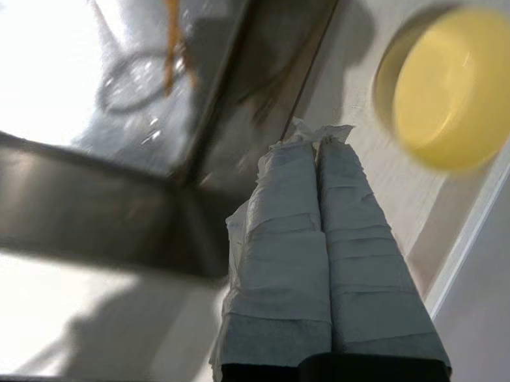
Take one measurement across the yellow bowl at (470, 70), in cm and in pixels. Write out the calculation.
Actual size: about 12.1 cm
Edge pixels: (425, 166), (498, 14)
Size in pixels = sqrt((498 - 425)^2 + (166 - 14)^2) = 169 px
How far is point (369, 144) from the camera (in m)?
0.348
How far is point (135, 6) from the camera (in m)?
0.459
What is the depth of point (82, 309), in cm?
31.6
